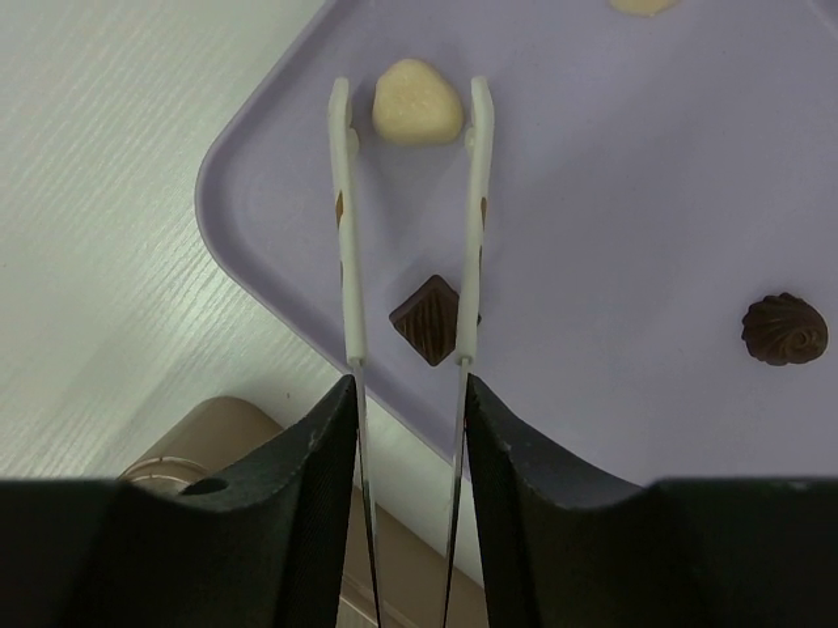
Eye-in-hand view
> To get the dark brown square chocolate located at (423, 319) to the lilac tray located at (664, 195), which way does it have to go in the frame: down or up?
Up
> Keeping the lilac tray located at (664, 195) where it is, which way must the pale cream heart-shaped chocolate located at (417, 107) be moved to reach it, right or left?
Right
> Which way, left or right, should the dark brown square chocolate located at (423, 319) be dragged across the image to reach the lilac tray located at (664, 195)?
Right
